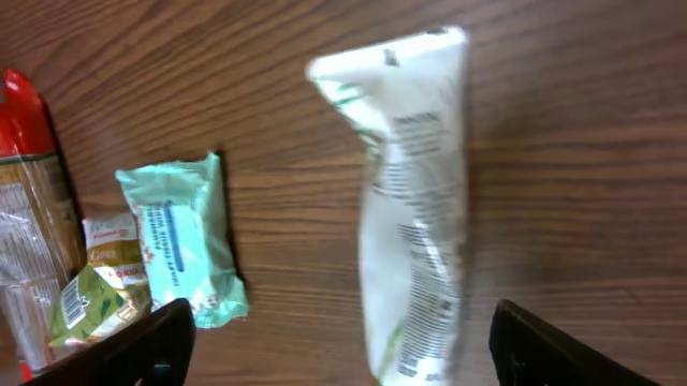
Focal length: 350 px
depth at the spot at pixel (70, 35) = 25.7 centimetres
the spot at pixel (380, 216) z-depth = 16.8 centimetres
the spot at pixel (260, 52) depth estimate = 20.8 centimetres
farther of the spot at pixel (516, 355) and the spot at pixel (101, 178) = the spot at pixel (101, 178)
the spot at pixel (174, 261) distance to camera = 23.1 centimetres
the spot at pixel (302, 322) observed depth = 25.5 centimetres
